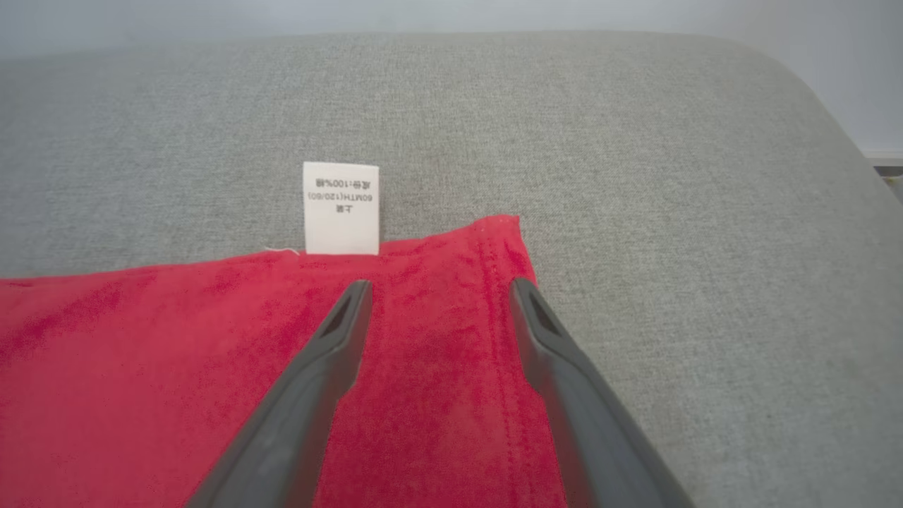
### If I'm looking through this camera, how far away is the care label?
119 millimeters.

### Is the width of the care label above 40 millimeters? Answer yes or no.
No.

